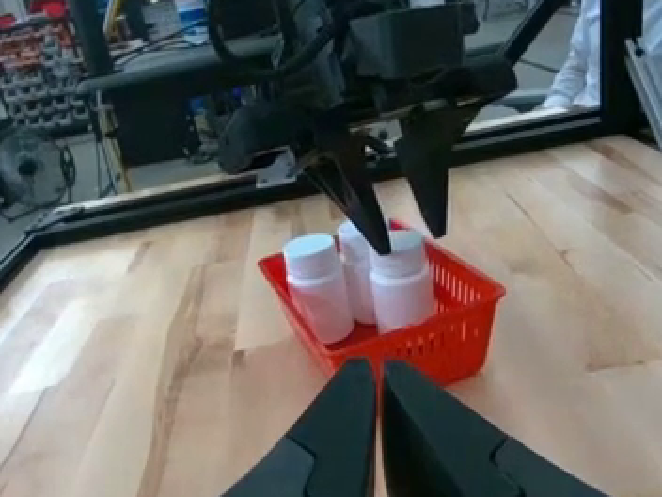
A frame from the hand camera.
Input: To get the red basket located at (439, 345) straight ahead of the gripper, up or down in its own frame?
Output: In the gripper's frame, the vertical direction toward the red basket located at (439, 345) is down.
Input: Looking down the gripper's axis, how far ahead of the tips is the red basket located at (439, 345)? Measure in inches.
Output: Still 8.6 inches.
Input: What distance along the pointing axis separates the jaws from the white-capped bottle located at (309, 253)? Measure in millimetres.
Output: About 290 millimetres.
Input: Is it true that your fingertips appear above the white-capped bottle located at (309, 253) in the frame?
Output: Nope.
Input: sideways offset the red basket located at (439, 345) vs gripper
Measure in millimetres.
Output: 56 millimetres to the right.
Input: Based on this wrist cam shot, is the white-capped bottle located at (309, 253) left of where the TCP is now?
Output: Yep
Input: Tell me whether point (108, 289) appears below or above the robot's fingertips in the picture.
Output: In the picture, point (108, 289) is above the robot's fingertips.
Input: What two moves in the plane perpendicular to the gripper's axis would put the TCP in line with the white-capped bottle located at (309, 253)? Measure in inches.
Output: It's 0.8 inches to the left and 2.6 inches down in the gripper's frame.
